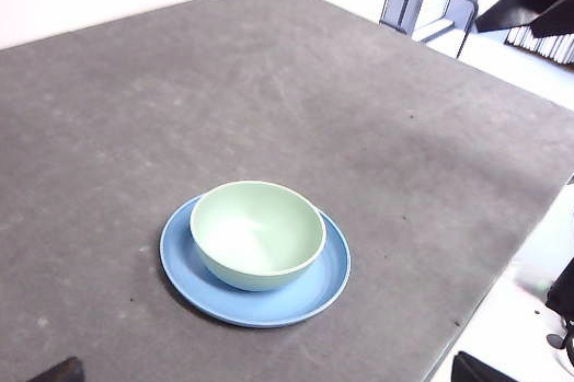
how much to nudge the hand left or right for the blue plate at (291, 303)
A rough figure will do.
0.02 m right.

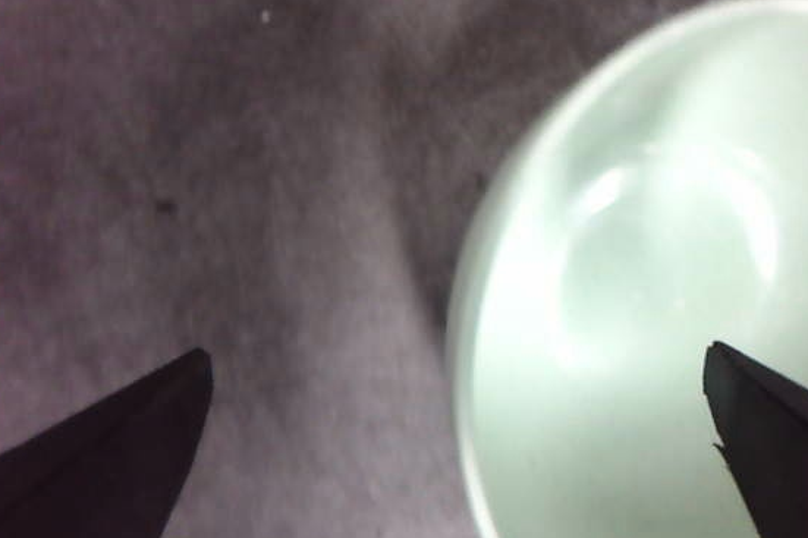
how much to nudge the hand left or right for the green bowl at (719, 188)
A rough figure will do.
0.07 m right.

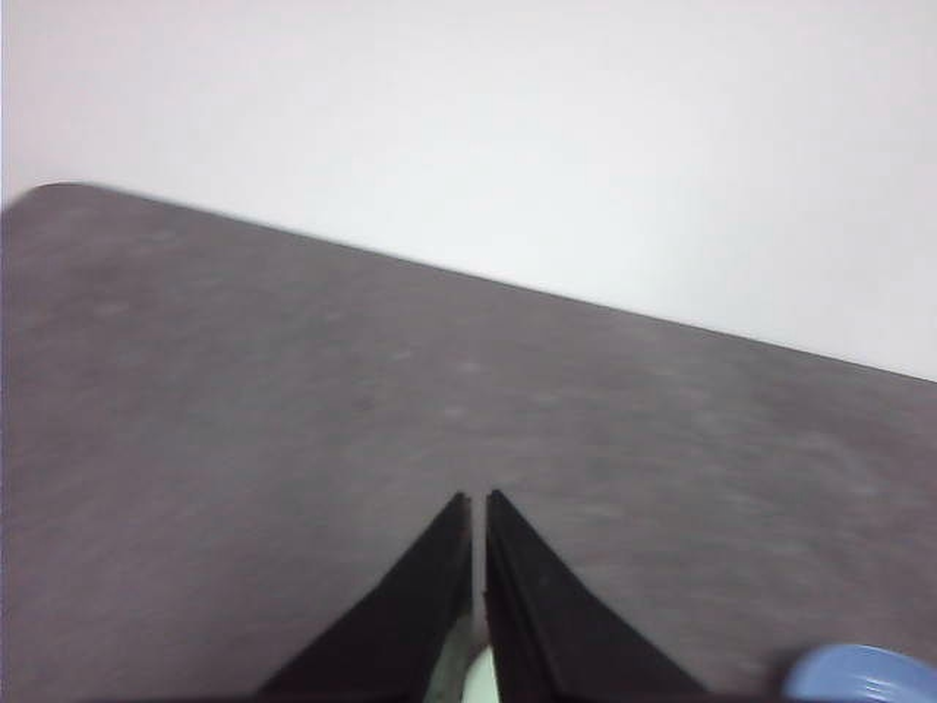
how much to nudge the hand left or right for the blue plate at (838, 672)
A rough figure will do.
0.23 m right.

